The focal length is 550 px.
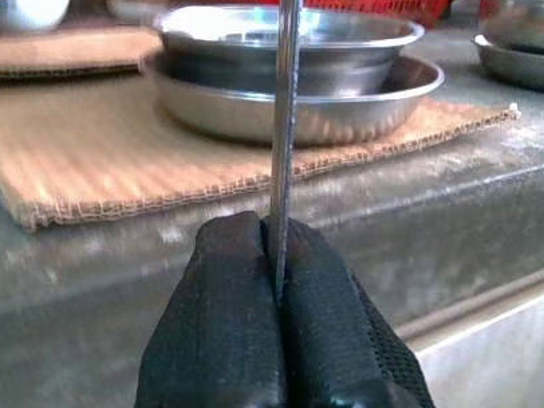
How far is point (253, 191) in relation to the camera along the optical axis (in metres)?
0.23

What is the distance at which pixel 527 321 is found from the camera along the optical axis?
361mm

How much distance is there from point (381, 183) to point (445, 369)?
5.26 inches

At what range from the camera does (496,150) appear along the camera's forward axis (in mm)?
311

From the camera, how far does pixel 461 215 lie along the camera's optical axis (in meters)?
0.27

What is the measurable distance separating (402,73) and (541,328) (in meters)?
0.20

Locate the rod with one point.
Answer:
(284, 66)

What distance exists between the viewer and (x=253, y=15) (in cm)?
36.7

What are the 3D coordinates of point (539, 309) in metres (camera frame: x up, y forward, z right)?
(-0.066, 0.362, 0.167)

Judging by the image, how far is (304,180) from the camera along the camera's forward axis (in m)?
0.25

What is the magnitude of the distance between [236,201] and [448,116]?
0.533 feet

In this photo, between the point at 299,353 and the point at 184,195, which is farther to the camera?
the point at 184,195

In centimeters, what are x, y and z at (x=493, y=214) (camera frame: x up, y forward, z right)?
(-0.5, 29.0, 11.2)

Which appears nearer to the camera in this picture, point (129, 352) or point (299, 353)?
point (299, 353)

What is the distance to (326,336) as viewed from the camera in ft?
0.21

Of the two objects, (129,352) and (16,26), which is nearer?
(129,352)

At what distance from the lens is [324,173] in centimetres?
25.8

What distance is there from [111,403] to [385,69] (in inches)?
7.96
